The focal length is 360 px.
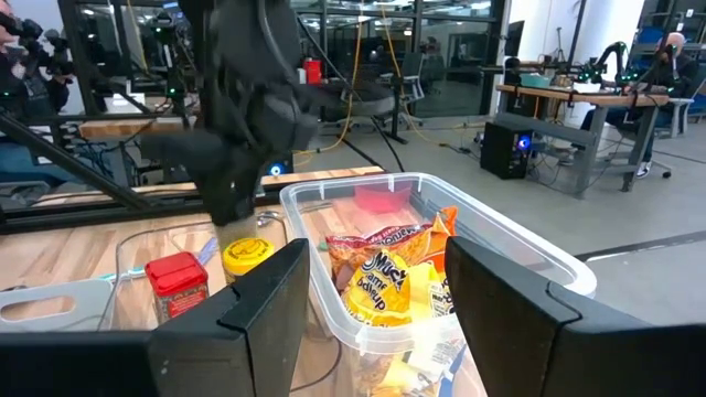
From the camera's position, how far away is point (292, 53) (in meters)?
0.29

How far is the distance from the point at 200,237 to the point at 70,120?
1.39m

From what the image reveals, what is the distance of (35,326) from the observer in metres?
0.38

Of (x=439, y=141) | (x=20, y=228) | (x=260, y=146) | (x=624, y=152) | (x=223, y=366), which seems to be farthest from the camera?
(x=439, y=141)

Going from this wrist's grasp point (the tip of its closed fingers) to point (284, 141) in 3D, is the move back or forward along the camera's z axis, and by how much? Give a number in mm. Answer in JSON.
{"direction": "forward", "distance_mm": 222}

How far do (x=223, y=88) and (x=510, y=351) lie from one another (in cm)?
30.6

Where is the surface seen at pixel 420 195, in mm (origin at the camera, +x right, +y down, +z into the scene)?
(85, -3, 440)

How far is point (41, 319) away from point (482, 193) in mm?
3018

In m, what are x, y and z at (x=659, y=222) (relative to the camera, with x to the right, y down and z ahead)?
(2.233, 0.172, 2.581)

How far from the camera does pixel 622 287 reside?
1.87 metres

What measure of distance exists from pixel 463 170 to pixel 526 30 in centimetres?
163.3

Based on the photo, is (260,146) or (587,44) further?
(587,44)

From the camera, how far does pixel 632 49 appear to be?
3.05 metres

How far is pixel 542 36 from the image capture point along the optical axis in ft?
11.81

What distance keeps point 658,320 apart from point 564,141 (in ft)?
6.87

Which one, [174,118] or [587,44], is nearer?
[174,118]

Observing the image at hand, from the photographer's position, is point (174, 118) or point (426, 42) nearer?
point (174, 118)

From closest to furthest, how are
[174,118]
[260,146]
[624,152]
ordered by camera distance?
[260,146] < [174,118] < [624,152]

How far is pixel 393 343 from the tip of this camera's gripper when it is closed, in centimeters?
10.0

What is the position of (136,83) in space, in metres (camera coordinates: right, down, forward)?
(-1.186, -0.637, 1.974)

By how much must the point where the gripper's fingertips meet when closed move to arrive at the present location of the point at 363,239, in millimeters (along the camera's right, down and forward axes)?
(3, 25, 275)

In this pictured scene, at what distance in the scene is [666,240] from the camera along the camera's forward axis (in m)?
2.33

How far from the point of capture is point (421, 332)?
0.644 feet

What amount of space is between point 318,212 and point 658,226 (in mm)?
3052

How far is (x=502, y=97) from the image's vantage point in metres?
3.55

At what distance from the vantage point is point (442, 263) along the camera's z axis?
30.8 centimetres

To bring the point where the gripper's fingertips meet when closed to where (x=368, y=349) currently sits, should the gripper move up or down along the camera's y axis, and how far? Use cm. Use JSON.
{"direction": "down", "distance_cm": 6.0}
